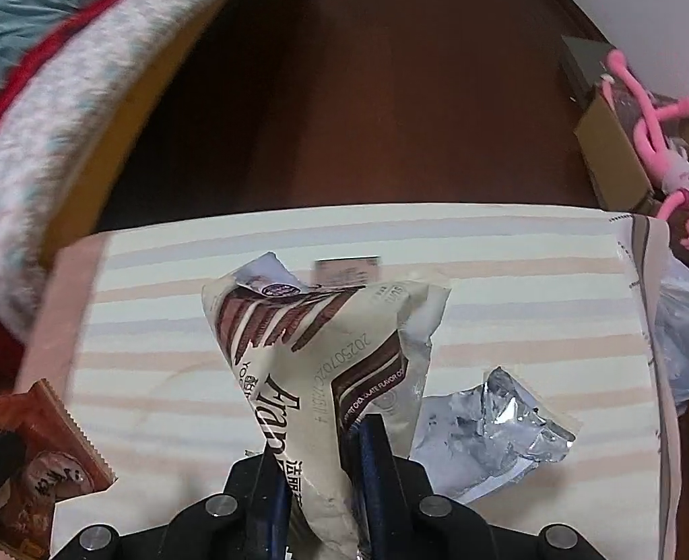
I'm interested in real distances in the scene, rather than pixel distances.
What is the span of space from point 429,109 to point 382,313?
3.431ft

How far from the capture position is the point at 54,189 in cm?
44.9

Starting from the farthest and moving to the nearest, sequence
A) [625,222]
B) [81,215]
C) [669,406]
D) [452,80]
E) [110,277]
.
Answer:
[452,80]
[81,215]
[110,277]
[625,222]
[669,406]

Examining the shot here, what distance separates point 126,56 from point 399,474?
2.526ft

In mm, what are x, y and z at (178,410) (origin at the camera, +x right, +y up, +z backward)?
(-127, -98, -288)

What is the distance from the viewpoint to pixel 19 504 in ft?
0.429

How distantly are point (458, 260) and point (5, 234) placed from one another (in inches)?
20.82

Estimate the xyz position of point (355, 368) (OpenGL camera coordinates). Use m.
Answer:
(0.003, -0.024, -0.112)

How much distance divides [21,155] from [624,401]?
771mm

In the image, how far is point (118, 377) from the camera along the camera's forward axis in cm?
31.2

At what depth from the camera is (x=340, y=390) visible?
10.9cm

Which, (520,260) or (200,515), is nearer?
(200,515)

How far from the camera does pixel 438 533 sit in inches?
2.59

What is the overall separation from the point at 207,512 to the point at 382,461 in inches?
1.64

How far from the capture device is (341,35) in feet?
4.303

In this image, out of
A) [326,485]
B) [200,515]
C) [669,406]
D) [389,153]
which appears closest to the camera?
[200,515]

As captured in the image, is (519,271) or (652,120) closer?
(519,271)

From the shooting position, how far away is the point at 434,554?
0.063 metres

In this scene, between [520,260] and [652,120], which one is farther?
[652,120]

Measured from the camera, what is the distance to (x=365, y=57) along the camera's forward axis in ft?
3.947

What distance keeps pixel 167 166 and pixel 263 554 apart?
1.212 m

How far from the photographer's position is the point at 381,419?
0.359 ft

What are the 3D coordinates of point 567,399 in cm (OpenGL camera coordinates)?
(15.1, -7.7, -24.3)
